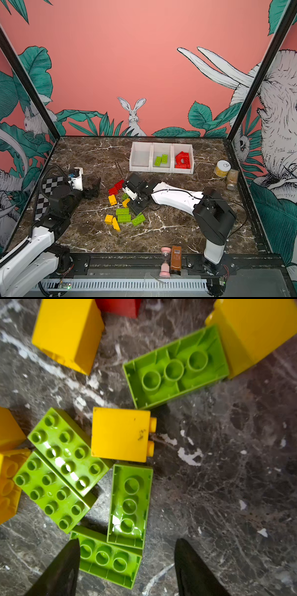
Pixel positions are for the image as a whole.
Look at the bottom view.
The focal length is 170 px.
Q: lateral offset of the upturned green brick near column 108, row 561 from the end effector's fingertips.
left by 0.6 inches
